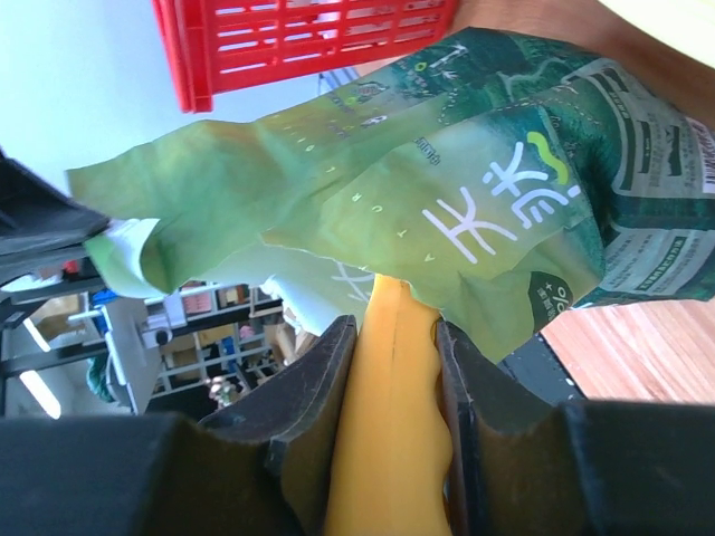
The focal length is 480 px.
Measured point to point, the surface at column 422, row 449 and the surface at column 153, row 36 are 28in apart.
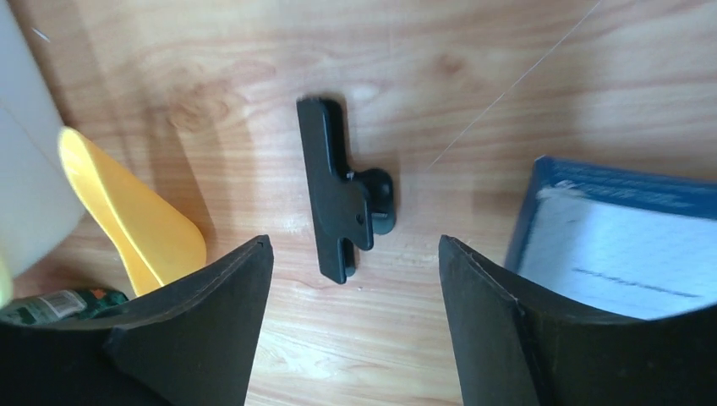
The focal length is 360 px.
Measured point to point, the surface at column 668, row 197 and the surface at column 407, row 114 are 4in apart.
